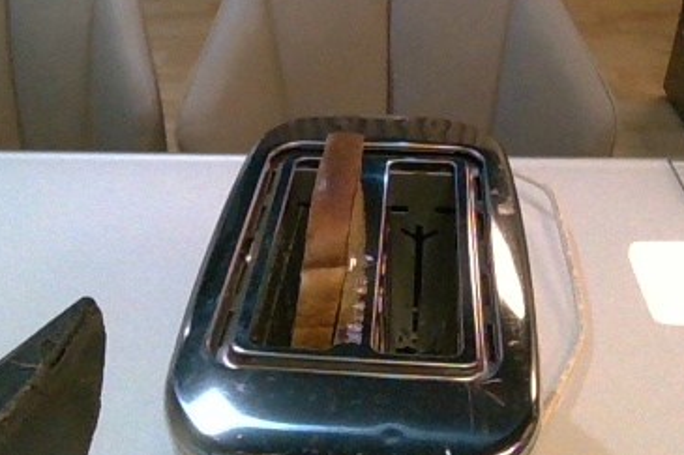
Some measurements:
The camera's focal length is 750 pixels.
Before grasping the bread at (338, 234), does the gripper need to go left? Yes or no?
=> Yes.
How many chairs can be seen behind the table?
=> Two chairs can be seen behind the table.
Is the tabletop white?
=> Yes, it's white.
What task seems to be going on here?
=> Bread seems to be getting put into or taken out of a toaster.
